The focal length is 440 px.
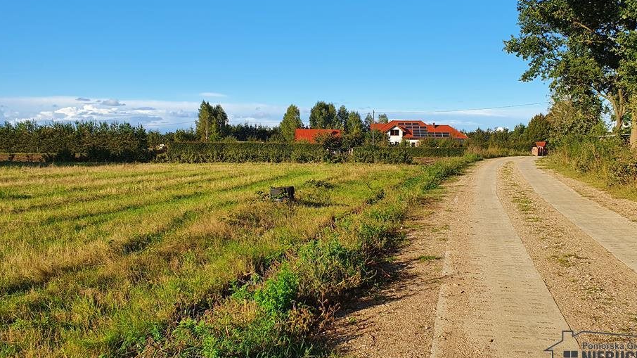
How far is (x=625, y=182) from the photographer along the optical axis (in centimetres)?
1643

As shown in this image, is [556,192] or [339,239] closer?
[339,239]

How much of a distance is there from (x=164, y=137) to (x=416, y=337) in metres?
56.1

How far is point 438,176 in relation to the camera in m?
24.1

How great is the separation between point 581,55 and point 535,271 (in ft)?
63.3

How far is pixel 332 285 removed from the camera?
5551 mm

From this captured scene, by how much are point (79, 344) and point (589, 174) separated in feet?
77.4

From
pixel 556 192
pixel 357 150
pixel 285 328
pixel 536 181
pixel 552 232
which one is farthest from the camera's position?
pixel 357 150

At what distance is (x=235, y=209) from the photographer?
1245cm

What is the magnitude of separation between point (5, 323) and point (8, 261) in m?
2.78

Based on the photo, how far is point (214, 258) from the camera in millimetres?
7411

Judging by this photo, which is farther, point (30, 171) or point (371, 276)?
point (30, 171)

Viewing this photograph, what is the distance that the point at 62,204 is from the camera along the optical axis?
13.8 m

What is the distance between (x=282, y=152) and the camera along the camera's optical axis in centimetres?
4497

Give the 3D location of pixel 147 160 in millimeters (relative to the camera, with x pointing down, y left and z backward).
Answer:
(-1951, 18293, -45862)

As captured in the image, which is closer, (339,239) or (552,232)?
(339,239)

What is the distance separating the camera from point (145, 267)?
22.8 feet

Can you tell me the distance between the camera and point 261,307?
469 cm

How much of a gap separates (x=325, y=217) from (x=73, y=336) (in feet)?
24.4

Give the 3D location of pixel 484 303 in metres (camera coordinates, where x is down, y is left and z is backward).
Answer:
(1.46, -1.93, -5.31)

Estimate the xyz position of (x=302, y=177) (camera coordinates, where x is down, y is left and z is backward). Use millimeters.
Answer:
(-87, 938, -24975)

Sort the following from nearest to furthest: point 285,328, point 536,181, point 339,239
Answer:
point 285,328, point 339,239, point 536,181

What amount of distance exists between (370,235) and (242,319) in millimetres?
4257
